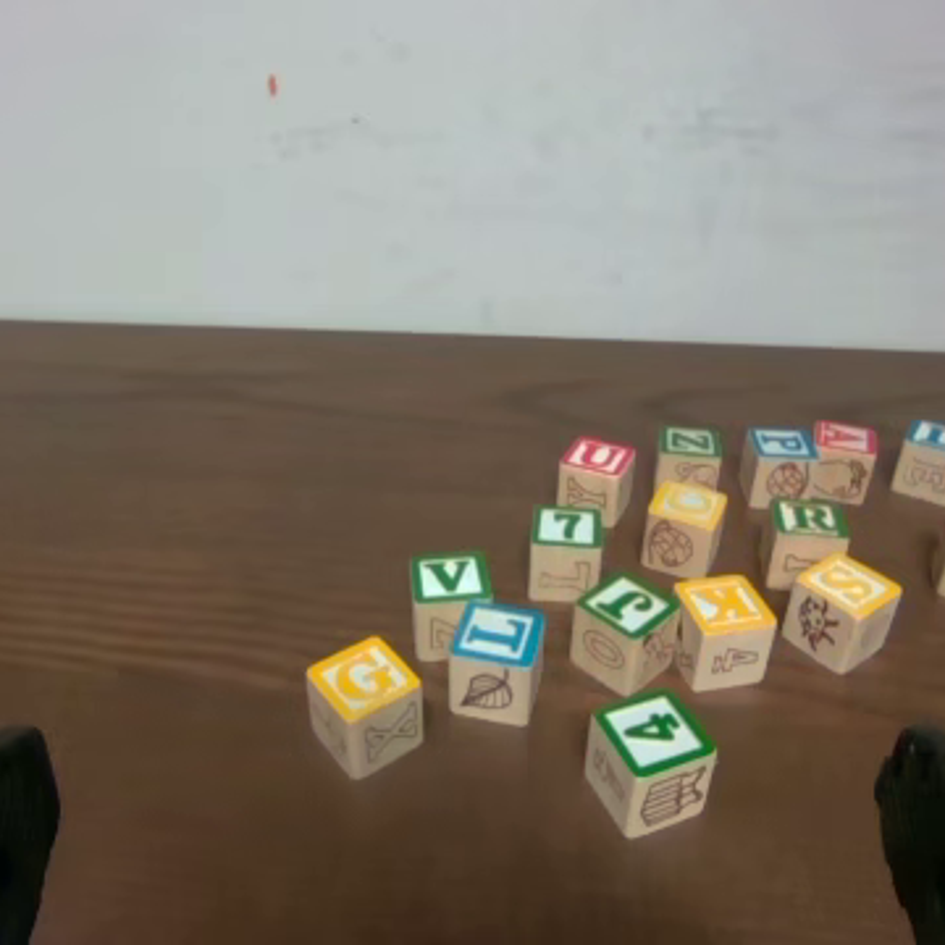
Q1. Am I closer to the block at 649,762 or to the blue-lettered cube at 502,631?
A1. the block

